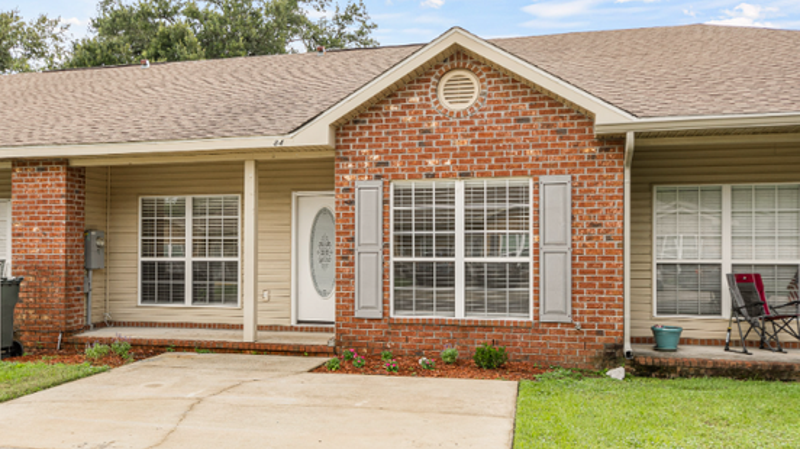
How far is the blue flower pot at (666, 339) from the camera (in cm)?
793.4
